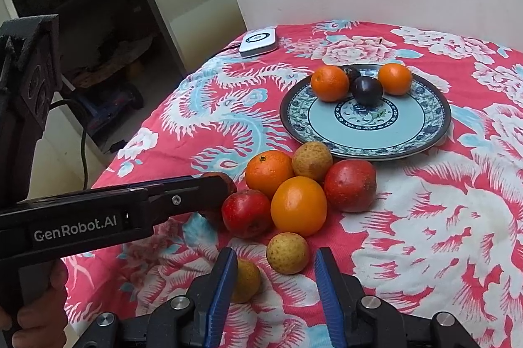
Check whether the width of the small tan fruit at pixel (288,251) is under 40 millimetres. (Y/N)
Y
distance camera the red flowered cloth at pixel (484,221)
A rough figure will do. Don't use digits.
one hundred twenty-one millimetres
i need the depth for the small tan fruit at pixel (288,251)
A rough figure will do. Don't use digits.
one hundred twenty-six millimetres
